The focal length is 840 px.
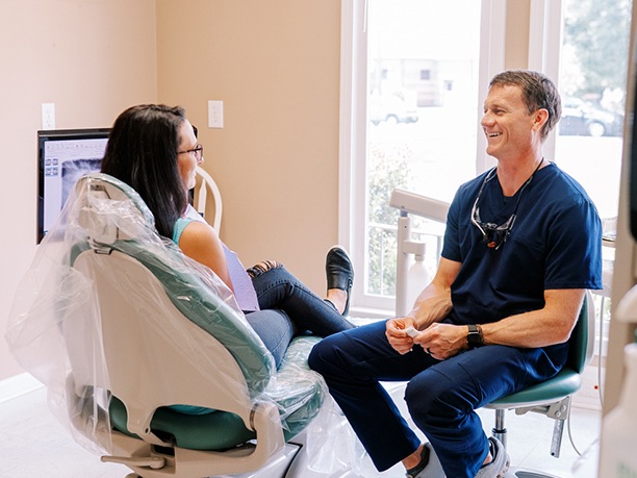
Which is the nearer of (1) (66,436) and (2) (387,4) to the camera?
(1) (66,436)

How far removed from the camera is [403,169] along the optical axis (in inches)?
138

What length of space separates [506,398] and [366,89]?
1.79 m

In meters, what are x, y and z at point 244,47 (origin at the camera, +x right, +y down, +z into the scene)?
(-0.33, -0.84, 3.70)

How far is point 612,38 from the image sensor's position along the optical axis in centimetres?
296

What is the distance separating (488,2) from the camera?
3176 mm

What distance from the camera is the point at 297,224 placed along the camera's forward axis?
3.68 m

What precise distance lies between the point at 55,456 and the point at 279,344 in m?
1.05

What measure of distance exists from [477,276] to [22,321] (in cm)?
111

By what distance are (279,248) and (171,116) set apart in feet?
5.63

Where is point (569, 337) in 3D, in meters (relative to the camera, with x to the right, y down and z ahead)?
(0.64, 0.25, 2.14)

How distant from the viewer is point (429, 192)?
3.46m

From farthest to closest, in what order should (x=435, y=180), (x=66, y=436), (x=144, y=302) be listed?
1. (x=435, y=180)
2. (x=66, y=436)
3. (x=144, y=302)

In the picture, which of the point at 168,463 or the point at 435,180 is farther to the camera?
the point at 435,180

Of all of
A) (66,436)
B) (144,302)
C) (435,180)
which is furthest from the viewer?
(435,180)

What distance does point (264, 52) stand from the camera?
365 cm

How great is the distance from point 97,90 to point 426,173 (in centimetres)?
144

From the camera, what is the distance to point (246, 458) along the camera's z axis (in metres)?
1.83

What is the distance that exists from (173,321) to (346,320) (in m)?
0.85

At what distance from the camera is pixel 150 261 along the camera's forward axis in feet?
5.56

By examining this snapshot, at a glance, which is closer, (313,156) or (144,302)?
(144,302)

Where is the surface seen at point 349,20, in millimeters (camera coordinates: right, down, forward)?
(126, -898, 3459)

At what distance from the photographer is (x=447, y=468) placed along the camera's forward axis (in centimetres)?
200
